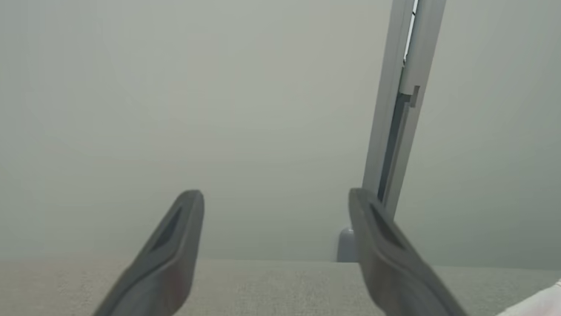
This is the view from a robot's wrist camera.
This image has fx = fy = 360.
**how far away is the spot at pixel x=280, y=61 from the camera in this shot**
537 mm

**Nearer to camera: the spot at pixel x=50, y=314, or the spot at pixel x=221, y=156?**
The spot at pixel x=50, y=314

**Is the spot at pixel x=487, y=285 located more distant from the camera compared to the spot at pixel x=484, y=61? Return a boolean.**
False

**how far away is the spot at pixel x=111, y=202 from the camera in this shot**
620 mm

**Can you tell how far the spot at pixel x=82, y=162 is from the camera?**
590 mm

**Can you measure the spot at pixel x=82, y=162 to the spot at pixel x=221, y=156?**
228 mm

